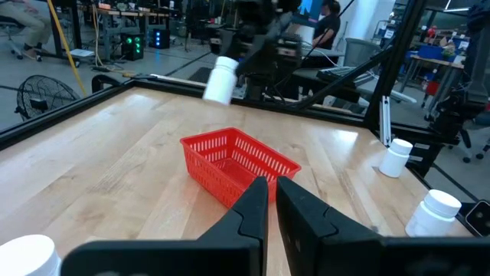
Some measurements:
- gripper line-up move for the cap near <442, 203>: right 23 cm, down 12 cm
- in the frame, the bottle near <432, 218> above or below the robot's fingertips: below
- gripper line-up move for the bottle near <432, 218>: right 23 cm, down 15 cm
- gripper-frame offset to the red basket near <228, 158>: left 4 cm, down 13 cm, forward 31 cm
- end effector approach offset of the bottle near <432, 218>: 17 cm
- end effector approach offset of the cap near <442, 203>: 17 cm
